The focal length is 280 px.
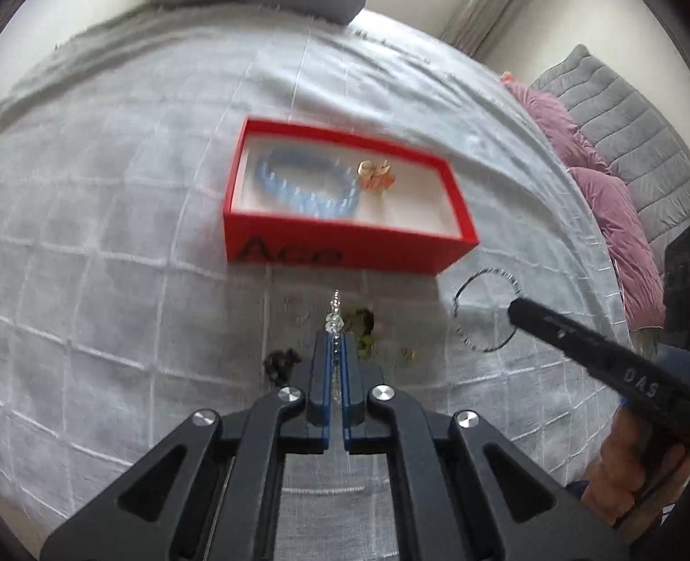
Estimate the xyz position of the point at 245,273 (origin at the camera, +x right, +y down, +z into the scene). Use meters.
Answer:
(-0.065, -0.005, 0.173)

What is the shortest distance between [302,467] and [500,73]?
2638mm

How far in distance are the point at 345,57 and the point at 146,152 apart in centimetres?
39.9

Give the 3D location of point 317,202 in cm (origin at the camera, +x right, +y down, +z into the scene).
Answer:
(-1.7, -4.9, 16.6)

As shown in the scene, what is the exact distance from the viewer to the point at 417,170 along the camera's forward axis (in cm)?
21.3

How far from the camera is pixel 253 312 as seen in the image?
6.49 inches

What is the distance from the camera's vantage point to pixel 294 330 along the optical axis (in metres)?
0.170

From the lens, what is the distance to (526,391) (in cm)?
21.8

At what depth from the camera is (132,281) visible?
0.140 metres

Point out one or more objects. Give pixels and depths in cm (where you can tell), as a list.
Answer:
- red box [346, 245]: 16.4 cm
- clear beaded strand [335, 313]

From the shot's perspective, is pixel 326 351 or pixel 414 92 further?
pixel 414 92

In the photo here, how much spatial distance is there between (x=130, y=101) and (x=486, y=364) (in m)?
0.464

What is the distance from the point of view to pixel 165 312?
14.3 cm

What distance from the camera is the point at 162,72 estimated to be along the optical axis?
0.720ft

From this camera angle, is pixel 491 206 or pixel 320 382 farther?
pixel 491 206

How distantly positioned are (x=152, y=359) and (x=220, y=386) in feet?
0.150

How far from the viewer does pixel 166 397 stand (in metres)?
0.125

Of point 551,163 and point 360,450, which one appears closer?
point 360,450
